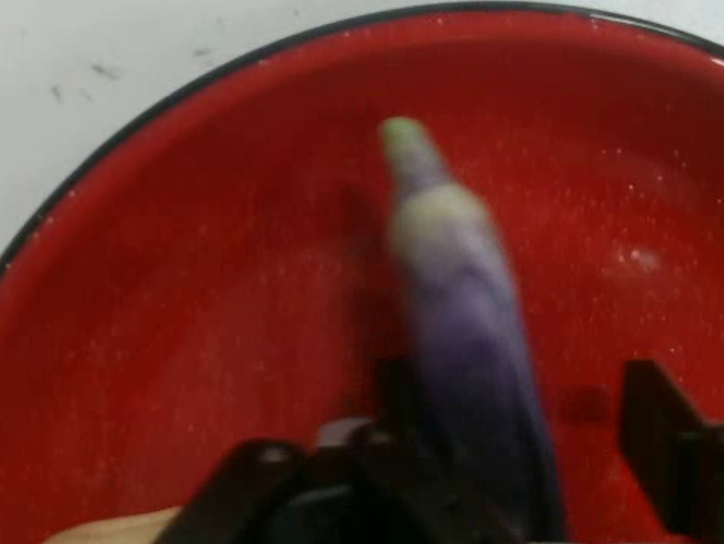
Operator: Tell me the distance between the camera and the red plate at pixel [185, 329]. Report lengths in millimetres.
Robot: 227
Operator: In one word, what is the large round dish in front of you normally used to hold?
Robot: Food
Operator: Find the distance between point [290, 125] and the camera. Report lengths in millimetres.
Robot: 214
Operator: Along the viewing direction, how far away is point [679, 370] (millimetres)?
Robot: 220
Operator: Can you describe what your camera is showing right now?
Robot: A purple eggplant-like vegetable with a pale green tip lies in a red dish with a dark rim on a whitish surface, with dark gripper parts at the bottom of the view.
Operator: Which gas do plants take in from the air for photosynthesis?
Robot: Carbon dioxide
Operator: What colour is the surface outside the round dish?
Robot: Whitish grey
